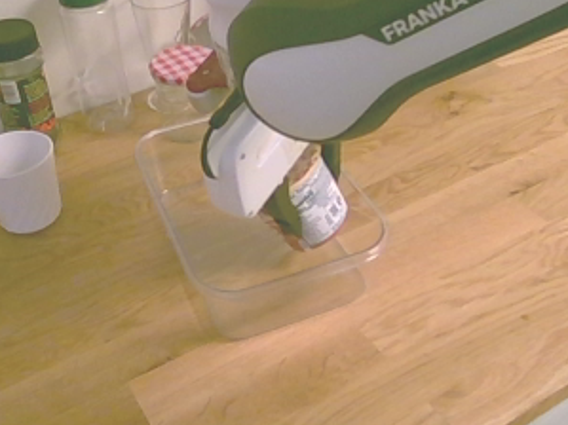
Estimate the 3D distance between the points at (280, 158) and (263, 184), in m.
0.027
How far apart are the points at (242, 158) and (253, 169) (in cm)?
2.2
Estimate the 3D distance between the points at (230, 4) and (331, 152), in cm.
22.9
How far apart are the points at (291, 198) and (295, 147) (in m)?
0.058
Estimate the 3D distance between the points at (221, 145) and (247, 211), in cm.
6.4
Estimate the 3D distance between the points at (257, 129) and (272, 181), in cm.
5.8
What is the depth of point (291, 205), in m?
0.646
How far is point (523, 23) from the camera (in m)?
0.326
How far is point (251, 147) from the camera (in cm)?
54.7
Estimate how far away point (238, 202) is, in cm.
56.1
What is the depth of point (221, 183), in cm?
55.7
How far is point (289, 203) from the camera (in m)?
0.642
